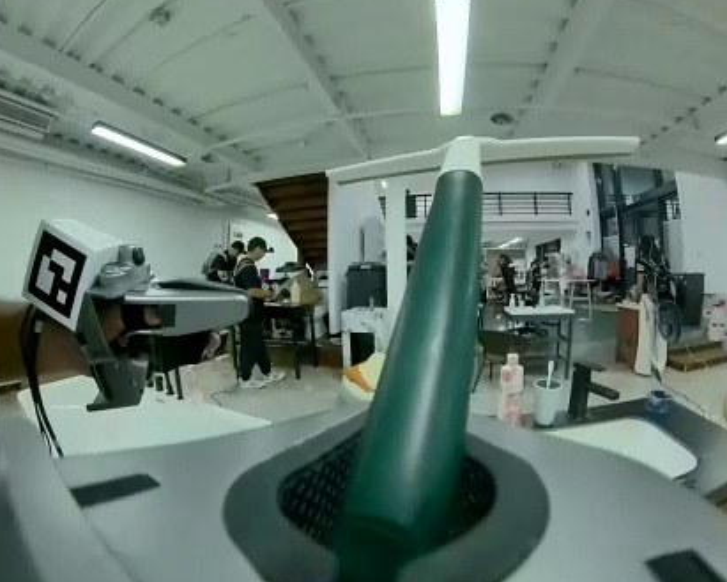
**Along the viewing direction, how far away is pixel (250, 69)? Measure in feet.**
5.7

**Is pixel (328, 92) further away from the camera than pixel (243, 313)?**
Yep

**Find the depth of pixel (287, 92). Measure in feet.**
6.9

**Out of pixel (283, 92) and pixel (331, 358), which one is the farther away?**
pixel (331, 358)

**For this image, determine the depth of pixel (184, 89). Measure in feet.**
6.1

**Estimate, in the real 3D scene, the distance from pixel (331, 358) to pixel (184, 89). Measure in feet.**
11.1

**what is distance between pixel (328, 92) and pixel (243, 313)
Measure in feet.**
7.9

